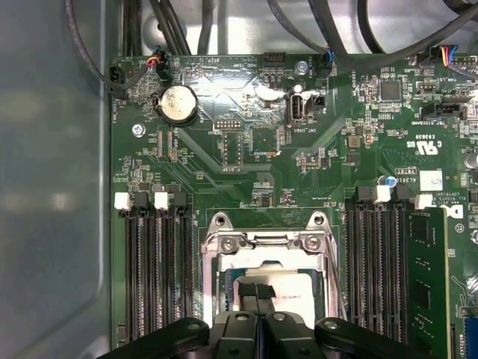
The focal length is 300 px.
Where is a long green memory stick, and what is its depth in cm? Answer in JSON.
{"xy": [429, 287], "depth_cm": 14.8}
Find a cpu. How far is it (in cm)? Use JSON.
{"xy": [290, 297], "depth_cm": 16.1}
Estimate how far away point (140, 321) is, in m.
0.168
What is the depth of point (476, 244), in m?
0.172
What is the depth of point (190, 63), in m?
0.175
